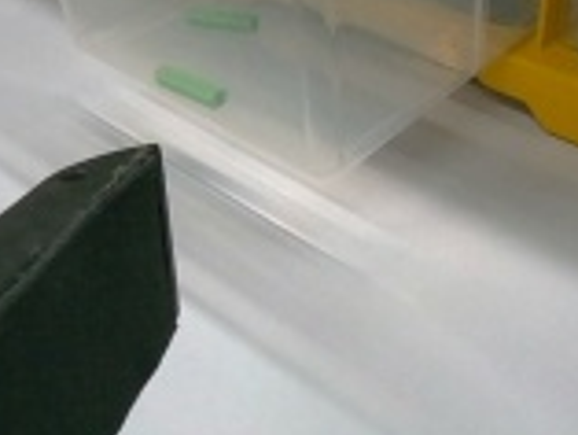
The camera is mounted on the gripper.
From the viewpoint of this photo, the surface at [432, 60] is 21.8 cm away.
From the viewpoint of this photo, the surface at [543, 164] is 24.2 cm away.
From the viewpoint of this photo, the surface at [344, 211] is 23.3 cm away.
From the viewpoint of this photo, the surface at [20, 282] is 7.3 cm away.
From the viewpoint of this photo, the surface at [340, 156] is 20.7 cm away.
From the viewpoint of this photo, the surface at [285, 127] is 20.7 cm away.
